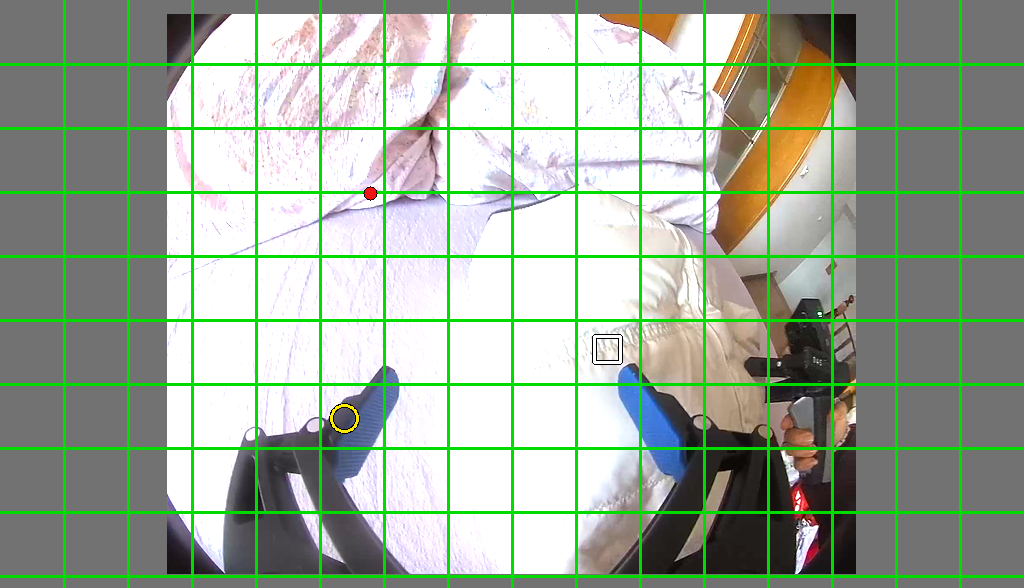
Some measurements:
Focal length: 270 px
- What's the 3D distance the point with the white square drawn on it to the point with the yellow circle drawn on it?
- 12.8 centimeters
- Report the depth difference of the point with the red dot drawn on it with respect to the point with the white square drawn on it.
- 13.1 centimeters
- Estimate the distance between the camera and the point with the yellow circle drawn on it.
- 6.9 centimeters
